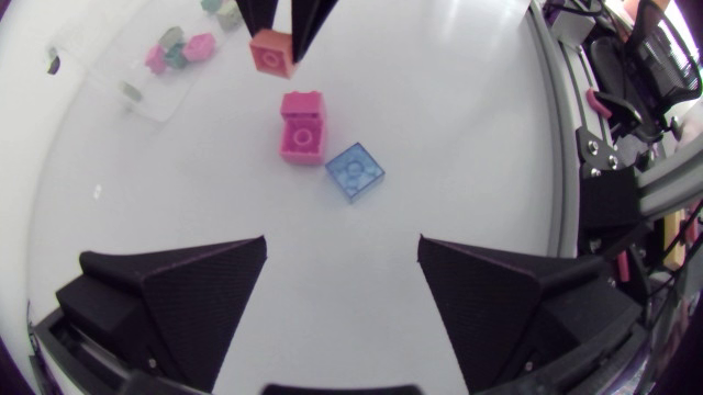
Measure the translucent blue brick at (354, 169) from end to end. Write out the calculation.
True span ≈ 3.2 cm
Endpoints: (342, 153), (368, 188)
Span in pixels = √((368 - 342)² + (188 - 153)²) = 44 px
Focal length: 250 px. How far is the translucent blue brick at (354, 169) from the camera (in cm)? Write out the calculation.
Distance from the camera = focal length · true span / span in pixels = 250 · 3.2 / 44 = 18.2 cm
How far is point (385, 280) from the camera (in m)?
0.17
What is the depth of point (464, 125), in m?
0.20
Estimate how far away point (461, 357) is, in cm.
5.9
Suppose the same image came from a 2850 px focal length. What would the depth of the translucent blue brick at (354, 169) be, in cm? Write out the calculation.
Distance from the camera = focal length · true span / span in pixels = 2850 · 3.2 / 44 = 207.3 cm
